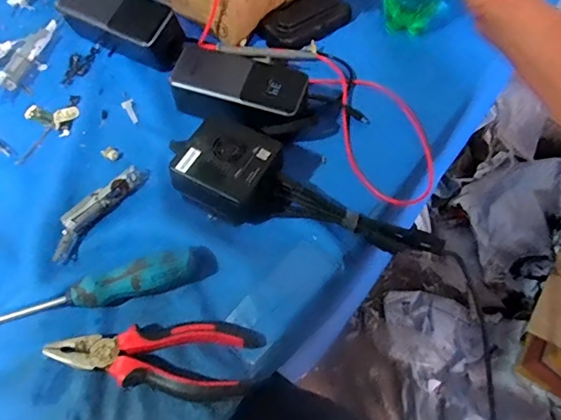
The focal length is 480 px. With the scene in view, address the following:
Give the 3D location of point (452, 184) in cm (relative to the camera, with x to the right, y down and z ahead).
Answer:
(33.7, -5.0, 92.9)

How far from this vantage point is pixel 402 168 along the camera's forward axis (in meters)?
0.475

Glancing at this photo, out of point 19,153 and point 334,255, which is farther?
point 19,153

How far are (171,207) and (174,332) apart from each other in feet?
0.386

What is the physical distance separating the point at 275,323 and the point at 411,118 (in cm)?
26.0

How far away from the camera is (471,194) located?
991mm

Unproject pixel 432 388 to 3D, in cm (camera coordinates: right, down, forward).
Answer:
(29.5, 34.9, 92.8)

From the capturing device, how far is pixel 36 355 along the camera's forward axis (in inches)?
14.54

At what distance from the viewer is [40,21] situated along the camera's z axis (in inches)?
22.22

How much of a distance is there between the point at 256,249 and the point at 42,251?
188mm

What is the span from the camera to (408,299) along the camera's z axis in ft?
3.365

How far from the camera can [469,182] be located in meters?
0.951

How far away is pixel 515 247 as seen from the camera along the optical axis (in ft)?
3.245

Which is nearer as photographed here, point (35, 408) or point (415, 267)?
point (35, 408)

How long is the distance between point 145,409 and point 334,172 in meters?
0.267

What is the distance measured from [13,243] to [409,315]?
799 mm

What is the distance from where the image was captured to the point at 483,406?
912 mm

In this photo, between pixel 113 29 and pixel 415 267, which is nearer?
pixel 113 29

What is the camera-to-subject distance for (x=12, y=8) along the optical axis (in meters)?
0.566

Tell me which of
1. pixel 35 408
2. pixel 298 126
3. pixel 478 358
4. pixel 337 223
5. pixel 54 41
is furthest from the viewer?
pixel 478 358

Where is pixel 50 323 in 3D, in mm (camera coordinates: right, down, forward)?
(-186, 92, 386)

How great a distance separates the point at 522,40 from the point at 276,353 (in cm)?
33.2

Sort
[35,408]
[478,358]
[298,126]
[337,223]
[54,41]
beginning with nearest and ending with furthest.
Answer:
1. [35,408]
2. [337,223]
3. [298,126]
4. [54,41]
5. [478,358]
